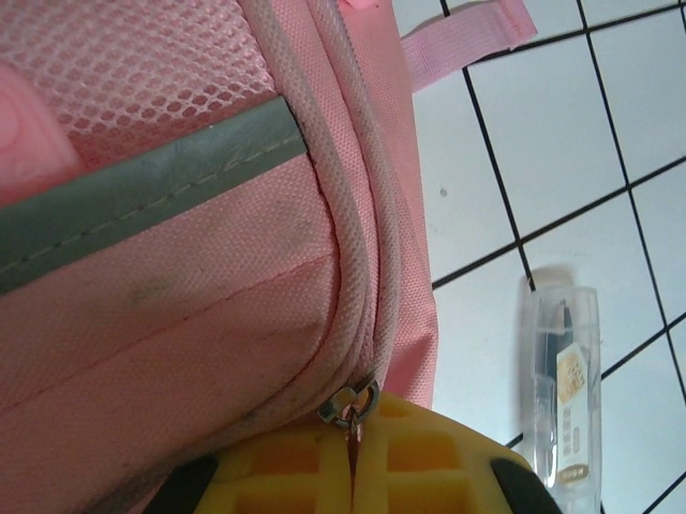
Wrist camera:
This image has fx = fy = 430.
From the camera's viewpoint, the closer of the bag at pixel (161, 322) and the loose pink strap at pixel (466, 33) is the bag.
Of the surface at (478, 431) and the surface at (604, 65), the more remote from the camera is the surface at (604, 65).
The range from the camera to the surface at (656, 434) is 27.7 cm.
